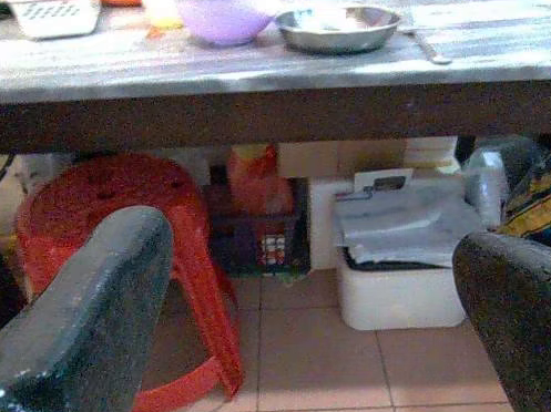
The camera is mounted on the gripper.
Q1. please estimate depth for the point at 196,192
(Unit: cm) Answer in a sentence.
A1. The z-distance from the camera to the point at 196,192 is 77.8 cm.

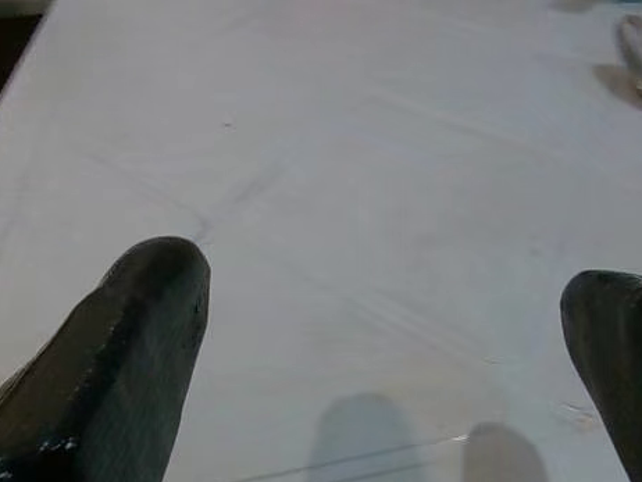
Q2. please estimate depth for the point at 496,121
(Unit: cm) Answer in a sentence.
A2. The z-distance from the camera to the point at 496,121 is 24.0 cm.

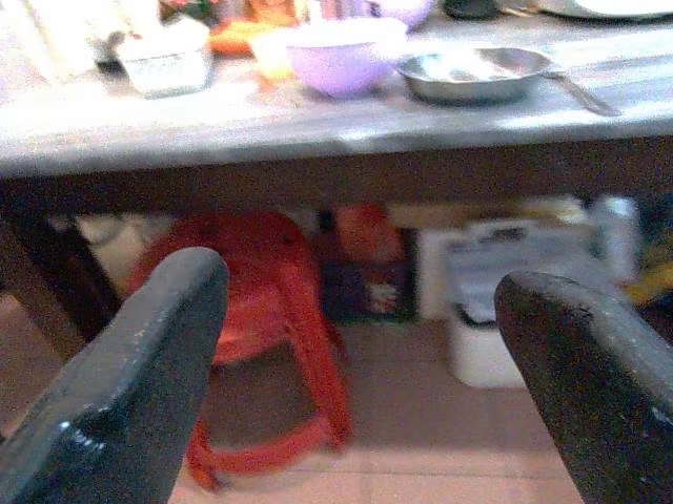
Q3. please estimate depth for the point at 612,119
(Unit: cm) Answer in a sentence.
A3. The z-distance from the camera to the point at 612,119 is 35.6 cm.

